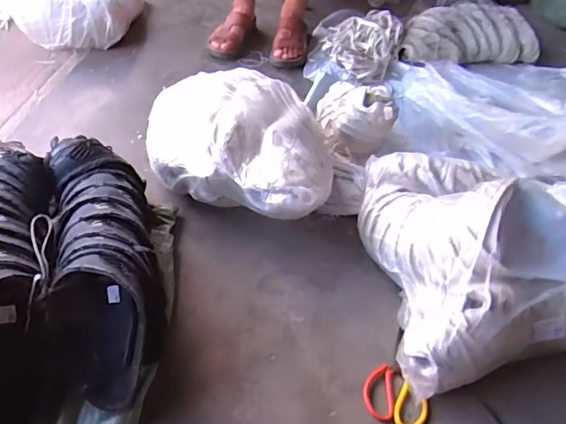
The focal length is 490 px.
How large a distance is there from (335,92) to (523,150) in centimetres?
45.8

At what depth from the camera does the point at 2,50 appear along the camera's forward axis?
1471 millimetres

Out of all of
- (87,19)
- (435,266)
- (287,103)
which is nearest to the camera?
(435,266)

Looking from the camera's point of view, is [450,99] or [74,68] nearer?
[450,99]

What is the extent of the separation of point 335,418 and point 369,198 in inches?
17.74

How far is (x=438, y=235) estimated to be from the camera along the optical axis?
897 millimetres

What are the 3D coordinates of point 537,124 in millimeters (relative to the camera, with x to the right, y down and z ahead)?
(525, -182, 1104)

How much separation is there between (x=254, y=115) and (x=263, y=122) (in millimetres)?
28

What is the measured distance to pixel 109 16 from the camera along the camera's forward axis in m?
1.452

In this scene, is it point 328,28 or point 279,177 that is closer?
point 279,177

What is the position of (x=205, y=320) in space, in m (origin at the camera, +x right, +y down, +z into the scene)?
(-0.150, 0.208, 0.924)

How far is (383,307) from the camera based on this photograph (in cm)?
96.8

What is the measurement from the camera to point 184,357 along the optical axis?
34.21 inches

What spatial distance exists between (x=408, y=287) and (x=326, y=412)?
26.8 cm

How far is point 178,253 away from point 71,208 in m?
0.252

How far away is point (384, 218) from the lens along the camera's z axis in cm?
99.1

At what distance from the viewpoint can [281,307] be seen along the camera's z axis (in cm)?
95.8

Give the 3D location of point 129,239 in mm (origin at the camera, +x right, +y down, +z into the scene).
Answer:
(-251, 45, 777)

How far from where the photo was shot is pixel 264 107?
3.512 feet

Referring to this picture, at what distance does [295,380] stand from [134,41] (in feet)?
4.049

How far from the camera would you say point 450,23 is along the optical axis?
1617 mm

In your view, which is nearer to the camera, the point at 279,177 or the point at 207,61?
the point at 279,177

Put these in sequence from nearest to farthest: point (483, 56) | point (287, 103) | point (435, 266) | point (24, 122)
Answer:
1. point (435, 266)
2. point (287, 103)
3. point (24, 122)
4. point (483, 56)
